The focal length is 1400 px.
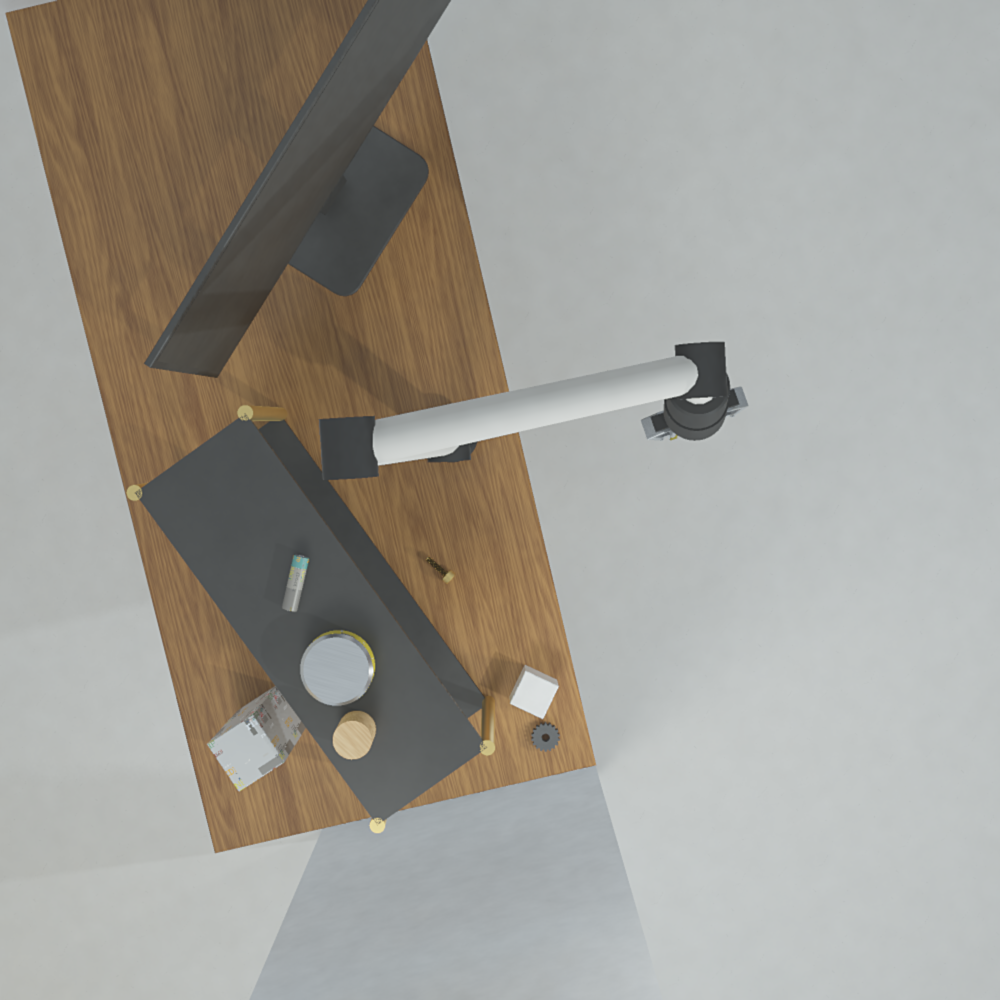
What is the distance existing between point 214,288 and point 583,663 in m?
1.489

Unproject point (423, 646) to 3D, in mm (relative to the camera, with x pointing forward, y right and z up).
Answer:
(1929, -106, -202)

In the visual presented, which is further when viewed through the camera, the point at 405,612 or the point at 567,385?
the point at 405,612

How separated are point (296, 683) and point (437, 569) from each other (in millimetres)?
322

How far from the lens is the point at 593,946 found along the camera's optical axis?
1895 mm

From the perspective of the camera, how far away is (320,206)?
1.777 meters

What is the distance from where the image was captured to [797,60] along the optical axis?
107.98 inches

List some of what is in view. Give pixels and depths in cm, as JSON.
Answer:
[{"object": "cylinder", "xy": [354, 735], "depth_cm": 161.4}, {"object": "monitor", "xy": [312, 189], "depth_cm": 167.6}]

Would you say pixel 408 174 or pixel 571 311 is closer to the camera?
pixel 408 174

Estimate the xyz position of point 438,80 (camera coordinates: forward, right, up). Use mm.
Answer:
(2743, -121, 823)

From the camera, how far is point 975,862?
9.298 feet

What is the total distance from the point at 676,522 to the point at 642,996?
1.238 m

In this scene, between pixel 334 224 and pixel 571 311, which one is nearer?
pixel 334 224

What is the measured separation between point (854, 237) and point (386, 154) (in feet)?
4.008

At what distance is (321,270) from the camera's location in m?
1.899

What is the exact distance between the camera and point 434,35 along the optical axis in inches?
107.80

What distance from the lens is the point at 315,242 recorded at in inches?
74.68

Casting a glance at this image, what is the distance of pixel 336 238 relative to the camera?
1897 mm
